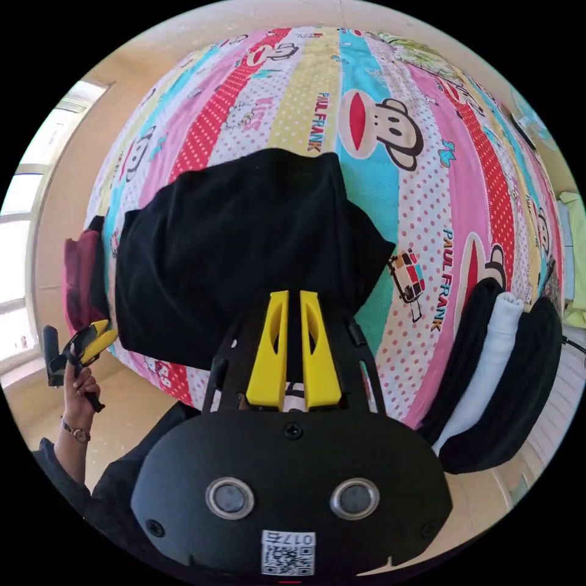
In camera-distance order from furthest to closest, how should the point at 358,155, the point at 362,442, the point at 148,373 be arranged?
the point at 148,373
the point at 358,155
the point at 362,442

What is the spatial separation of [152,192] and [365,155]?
417mm

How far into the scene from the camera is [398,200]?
0.199 meters

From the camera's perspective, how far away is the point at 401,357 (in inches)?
8.89

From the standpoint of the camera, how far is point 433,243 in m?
0.199

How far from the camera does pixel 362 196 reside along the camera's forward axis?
0.205m

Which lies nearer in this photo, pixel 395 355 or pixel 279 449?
pixel 279 449

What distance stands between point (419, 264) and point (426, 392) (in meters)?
0.225

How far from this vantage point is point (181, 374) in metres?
0.288

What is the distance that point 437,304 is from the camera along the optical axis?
20.9 cm

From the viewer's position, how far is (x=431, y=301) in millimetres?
211

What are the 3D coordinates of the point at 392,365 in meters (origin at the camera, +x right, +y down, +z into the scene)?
(0.158, 0.103, 0.229)

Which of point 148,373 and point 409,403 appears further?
point 148,373

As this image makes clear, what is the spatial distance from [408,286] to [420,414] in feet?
0.824

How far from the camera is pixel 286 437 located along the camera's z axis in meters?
0.043

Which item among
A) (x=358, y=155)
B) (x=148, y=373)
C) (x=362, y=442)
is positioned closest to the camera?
(x=362, y=442)

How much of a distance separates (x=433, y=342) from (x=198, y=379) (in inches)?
16.43

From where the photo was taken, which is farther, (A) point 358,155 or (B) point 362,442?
(A) point 358,155

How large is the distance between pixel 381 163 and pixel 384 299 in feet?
0.690

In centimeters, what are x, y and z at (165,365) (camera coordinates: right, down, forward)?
(-27.0, 14.3, 29.6)

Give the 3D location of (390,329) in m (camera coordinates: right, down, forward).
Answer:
(0.147, 0.045, 0.225)

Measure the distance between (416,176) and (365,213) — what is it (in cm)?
13.5

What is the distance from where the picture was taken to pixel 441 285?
8.07 inches
